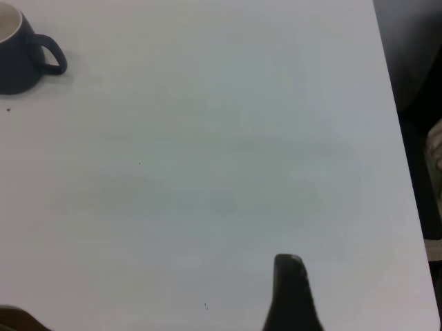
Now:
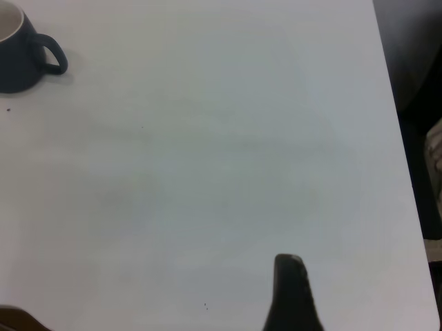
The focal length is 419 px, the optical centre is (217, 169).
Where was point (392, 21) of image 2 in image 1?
[392, 21]
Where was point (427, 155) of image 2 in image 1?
[428, 154]
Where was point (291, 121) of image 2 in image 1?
[291, 120]
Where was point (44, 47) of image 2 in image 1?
[43, 48]
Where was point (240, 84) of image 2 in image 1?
[240, 84]
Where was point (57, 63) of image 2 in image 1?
[57, 63]
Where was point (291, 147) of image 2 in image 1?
[290, 147]
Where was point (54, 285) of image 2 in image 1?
[54, 285]
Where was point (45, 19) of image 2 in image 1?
[44, 20]
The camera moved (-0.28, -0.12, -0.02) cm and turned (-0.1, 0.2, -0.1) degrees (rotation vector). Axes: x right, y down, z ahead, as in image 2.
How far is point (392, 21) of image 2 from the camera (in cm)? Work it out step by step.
Same point in image 1: (392, 21)
Lens distortion: small
Corrected for the turn = (392, 21) rotated by (0.1, -0.2, 0.1) degrees = (391, 21)
Disparity in x = 391 − 392 = -1 px, too small to triangulate
Depth by eye ≈ 91.3 cm
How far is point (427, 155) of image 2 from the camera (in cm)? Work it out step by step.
Same point in image 1: (428, 154)
Lens distortion: small
Corrected for the turn = (428, 154) rotated by (0.1, -0.2, 0.1) degrees = (426, 154)
Disparity in x = 426 − 427 = -1 px, too small to triangulate
Depth by eye ≈ 80.3 cm
